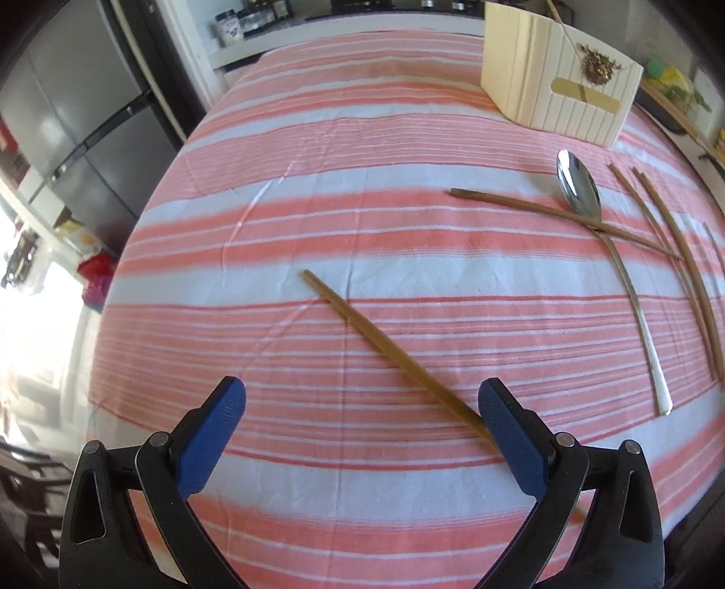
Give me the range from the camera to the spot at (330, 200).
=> 176 mm
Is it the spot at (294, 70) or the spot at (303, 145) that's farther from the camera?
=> the spot at (294, 70)
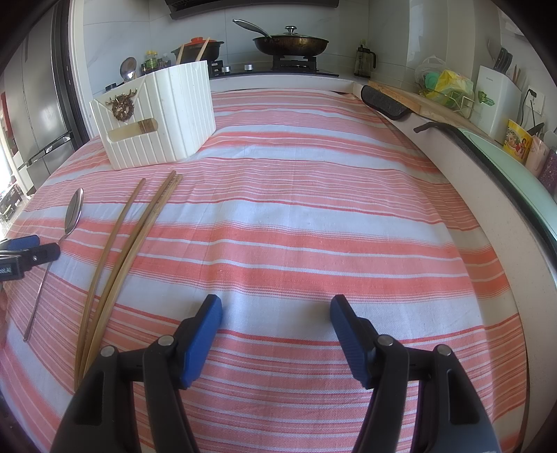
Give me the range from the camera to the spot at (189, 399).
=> 82 mm
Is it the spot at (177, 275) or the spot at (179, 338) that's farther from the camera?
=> the spot at (177, 275)
